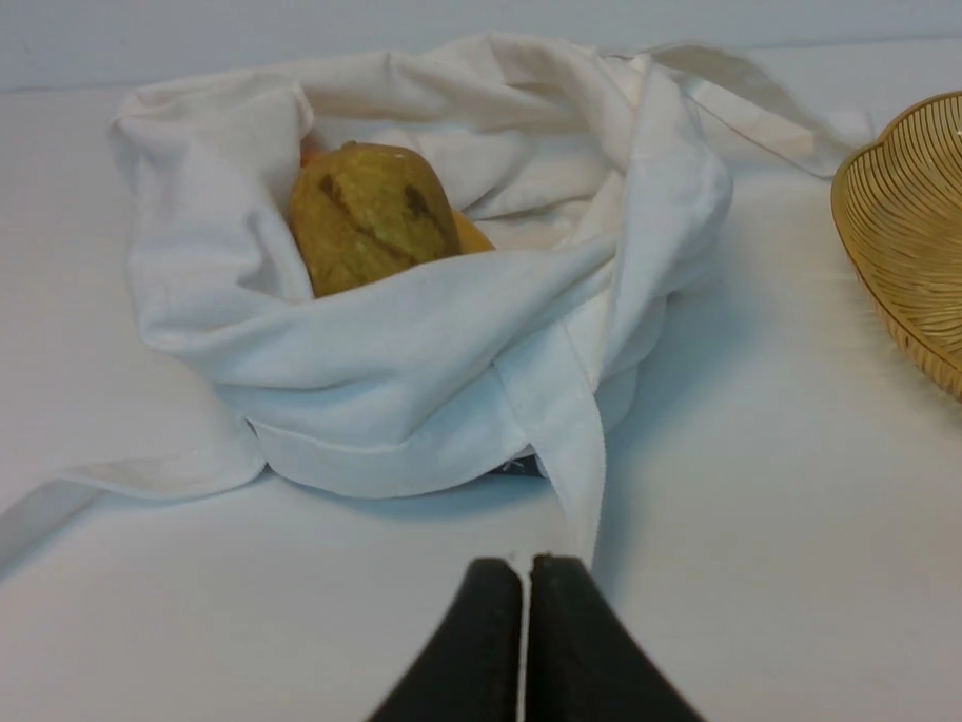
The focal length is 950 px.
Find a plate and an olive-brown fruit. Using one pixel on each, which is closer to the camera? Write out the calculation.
Plate: pixel (943, 211), depth ≈ 39.6 cm
Olive-brown fruit: pixel (368, 215), depth ≈ 25.7 cm
Compare the depths: 25.7 < 39.6
Answer: olive-brown fruit
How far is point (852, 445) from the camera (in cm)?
32.1
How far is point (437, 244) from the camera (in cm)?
26.4
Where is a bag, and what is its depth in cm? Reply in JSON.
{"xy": [415, 369], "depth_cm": 24.9}
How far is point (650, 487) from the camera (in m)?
0.311
